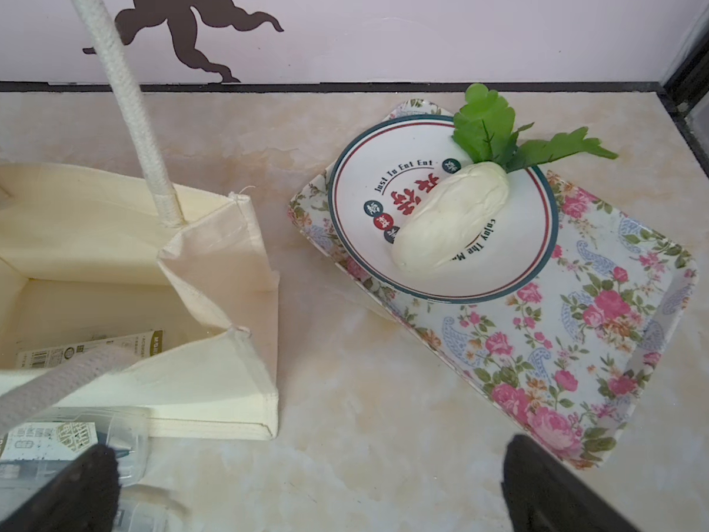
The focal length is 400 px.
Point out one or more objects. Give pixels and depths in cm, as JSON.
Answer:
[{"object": "tray", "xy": [554, 375], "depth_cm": 32.7}]

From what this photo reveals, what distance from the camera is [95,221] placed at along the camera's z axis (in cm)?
25.3

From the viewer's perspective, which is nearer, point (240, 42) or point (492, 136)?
point (492, 136)

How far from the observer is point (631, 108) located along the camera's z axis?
477 mm

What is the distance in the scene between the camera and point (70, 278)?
0.31m

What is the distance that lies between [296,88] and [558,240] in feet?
1.11

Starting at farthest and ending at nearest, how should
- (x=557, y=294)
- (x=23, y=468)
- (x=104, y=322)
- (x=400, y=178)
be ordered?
(x=400, y=178) > (x=557, y=294) > (x=104, y=322) > (x=23, y=468)

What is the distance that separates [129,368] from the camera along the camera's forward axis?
0.562ft

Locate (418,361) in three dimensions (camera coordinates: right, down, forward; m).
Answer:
(0.048, 0.069, 0.326)

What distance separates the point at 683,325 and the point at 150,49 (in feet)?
1.98

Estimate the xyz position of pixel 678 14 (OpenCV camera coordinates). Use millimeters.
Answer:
(361, -265, 473)

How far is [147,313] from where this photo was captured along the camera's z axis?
0.31 meters

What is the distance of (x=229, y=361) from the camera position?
0.20 m

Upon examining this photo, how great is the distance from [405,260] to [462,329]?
71mm

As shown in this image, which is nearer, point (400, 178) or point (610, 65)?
point (400, 178)

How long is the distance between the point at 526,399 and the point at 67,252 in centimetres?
36.4

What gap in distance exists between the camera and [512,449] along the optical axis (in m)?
0.10

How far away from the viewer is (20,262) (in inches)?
11.29
